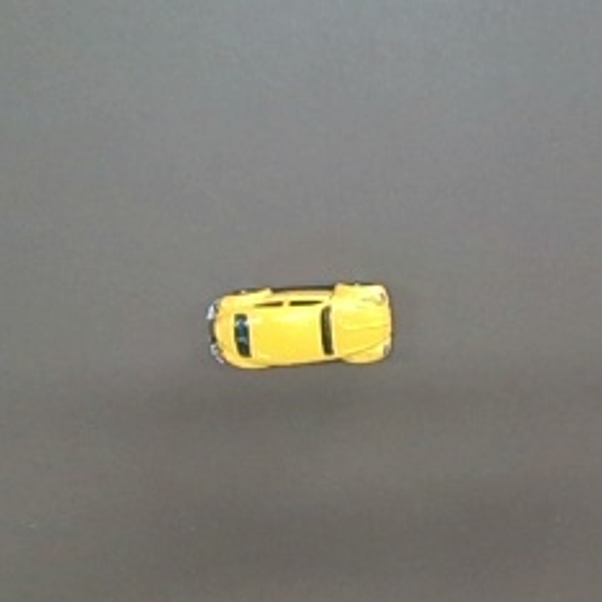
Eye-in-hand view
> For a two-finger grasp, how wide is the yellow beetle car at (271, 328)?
Something like 4 cm.
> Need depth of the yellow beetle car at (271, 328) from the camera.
About 58 cm.
